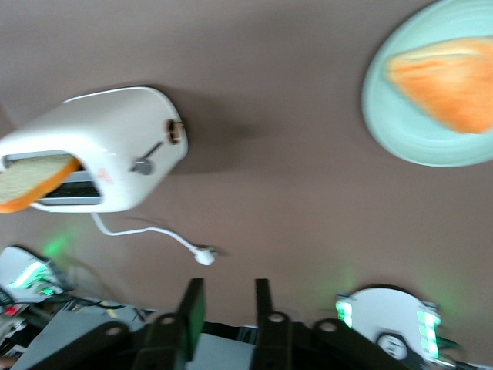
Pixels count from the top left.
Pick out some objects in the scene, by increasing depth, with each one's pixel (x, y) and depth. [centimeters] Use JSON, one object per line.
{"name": "bread slice", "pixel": [451, 81], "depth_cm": 30.8}
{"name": "bread slice", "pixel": [27, 180], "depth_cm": 35.6}
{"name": "white toaster", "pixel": [125, 141], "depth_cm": 36.2}
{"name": "light blue plate", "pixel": [400, 126], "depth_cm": 38.7}

